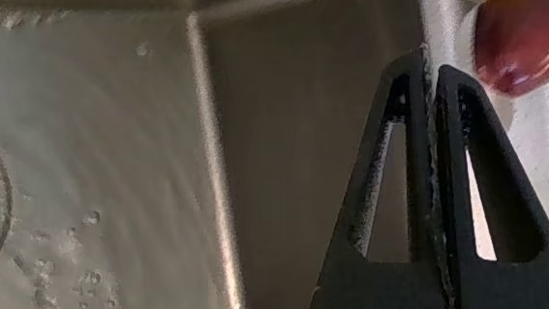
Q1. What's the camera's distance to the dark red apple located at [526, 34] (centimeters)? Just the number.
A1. 44.4

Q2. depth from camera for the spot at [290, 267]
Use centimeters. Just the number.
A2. 55.3

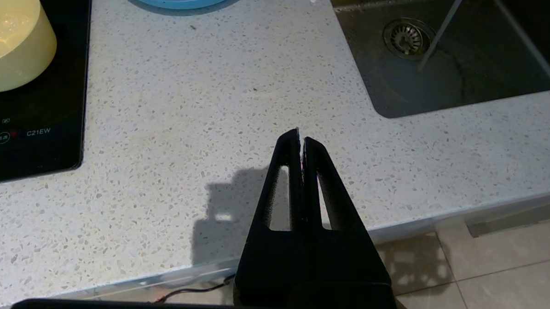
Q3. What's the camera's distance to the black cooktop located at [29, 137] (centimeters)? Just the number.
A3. 28.3

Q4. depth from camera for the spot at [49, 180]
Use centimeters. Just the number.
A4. 26.9

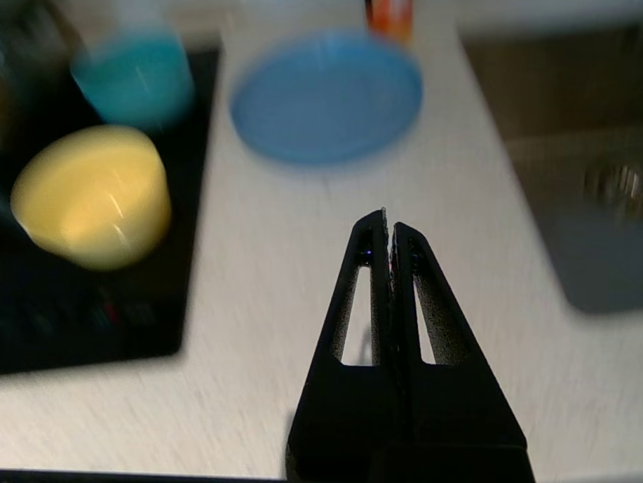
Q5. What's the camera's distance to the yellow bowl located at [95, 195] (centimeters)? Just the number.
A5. 45.3

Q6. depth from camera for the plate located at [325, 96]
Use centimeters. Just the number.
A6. 53.1

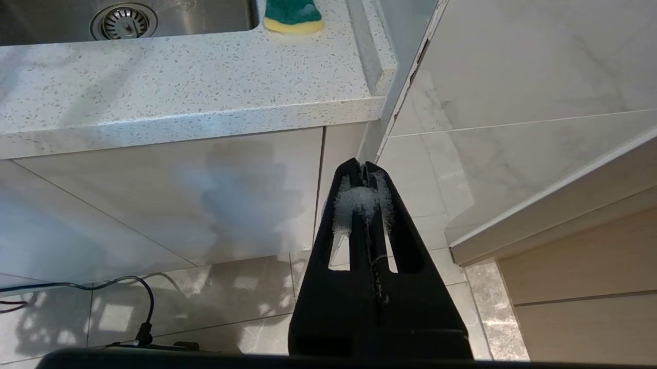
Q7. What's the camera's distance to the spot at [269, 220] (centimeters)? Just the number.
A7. 63.7

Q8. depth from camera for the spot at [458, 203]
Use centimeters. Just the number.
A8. 60.0

